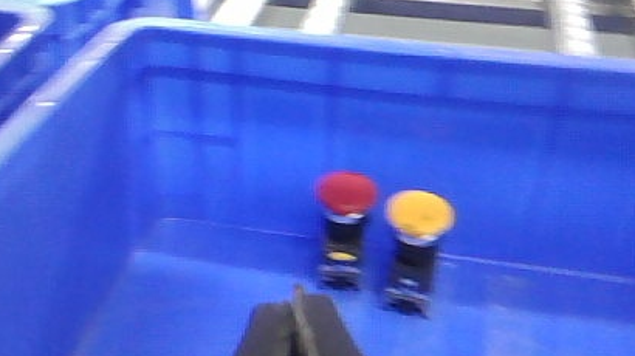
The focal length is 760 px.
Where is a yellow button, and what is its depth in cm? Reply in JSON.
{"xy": [418, 212], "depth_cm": 44.0}
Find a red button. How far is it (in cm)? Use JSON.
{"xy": [347, 192], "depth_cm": 45.4}
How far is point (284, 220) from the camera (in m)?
0.524
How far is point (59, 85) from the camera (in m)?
0.409
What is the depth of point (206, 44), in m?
0.462
